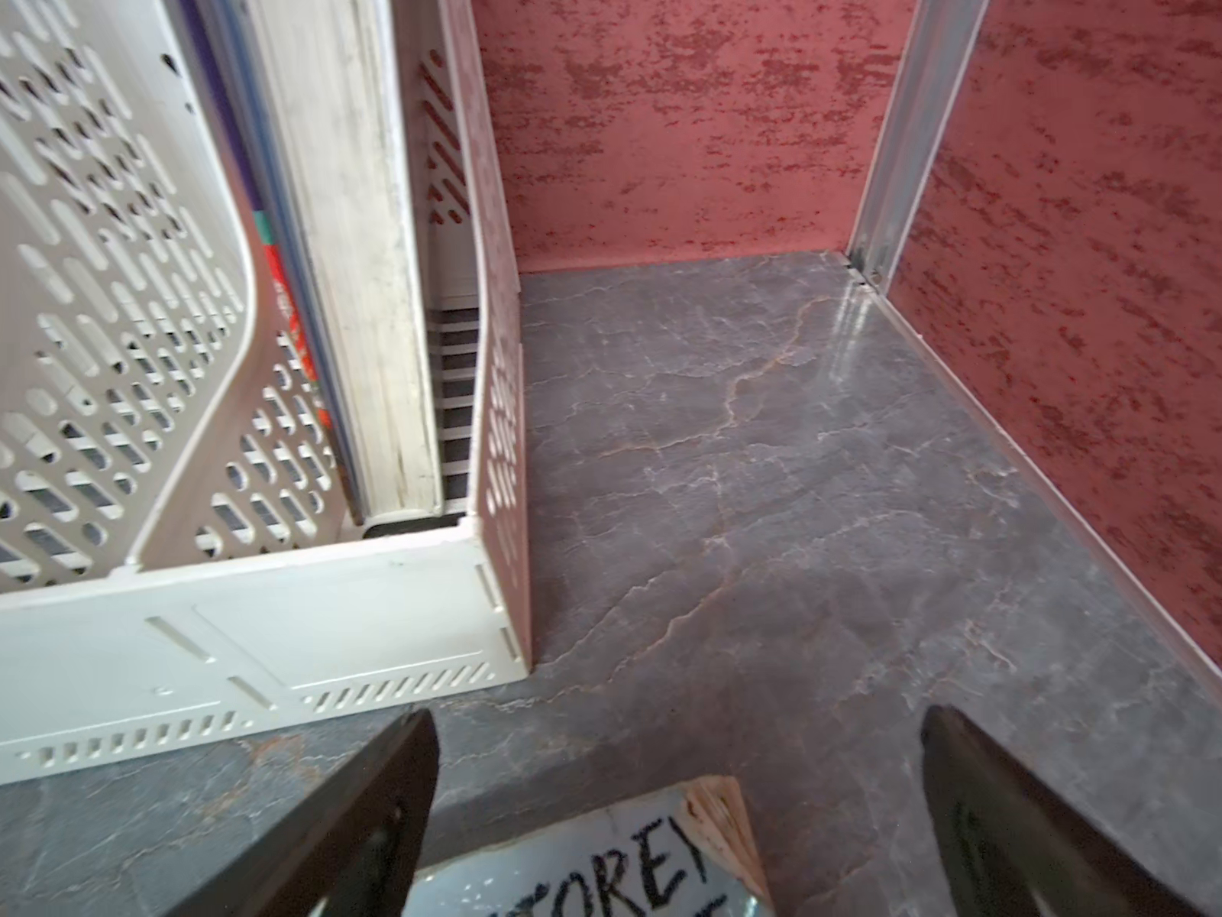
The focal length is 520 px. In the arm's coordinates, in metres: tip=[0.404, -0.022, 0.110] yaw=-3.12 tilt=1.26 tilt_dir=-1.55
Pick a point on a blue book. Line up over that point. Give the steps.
Blue book: at (606, 866)
Where the gripper would land: (669, 825)
Offset right in the image ≈ -0.016 m
Offset up in the image ≈ -0.007 m
Image right, in the arm's axes = (cos(yaw), sin(yaw)) = (cos(-3.12), sin(-3.12)) = (-1.000, -0.022)
Image up, in the arm's axes = (-sin(yaw), cos(yaw)) = (0.022, -1.000)
Move = offset right × image right + offset up × image up = -0.016 × (-1.000, -0.022) + (-0.007) × (0.022, -1.000) = (0.016, 0.007) m
Goal = tip + move = (0.404, -0.022) + (0.016, 0.007) = (0.420, -0.015) m
Length of the move = √(0.016² + 0.007²) = 0.017 m
Lined up before the move (within 0.02 m)? 0.017 < 0.02, so yes
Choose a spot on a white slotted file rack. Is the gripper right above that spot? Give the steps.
White slotted file rack: at (208, 636)
Where the gripper would land: (669, 825)
Offset right in the image ≈ -0.126 m
Offset up in the image ≈ 0.034 m
Image right, in the arm's axes = (cos(yaw), sin(yaw)) = (cos(-3.12), sin(-3.12)) = (-1.000, -0.022)
Image up, in the arm's axes = (-sin(yaw), cos(yaw)) = (0.022, -1.000)
Move = offset right × image right + offset up × image up = -0.126 × (-1.000, -0.022) + 0.034 × (0.022, -1.000) = (0.127, -0.031) m
Goal = tip + move = (0.404, -0.022) + (0.127, -0.031) = (0.531, -0.053) m
Length of the move = √(0.127² + (-0.031)²) = 0.131 m
Lined up (within 0.02 m)? 0.131 ≥ 0.02, so no
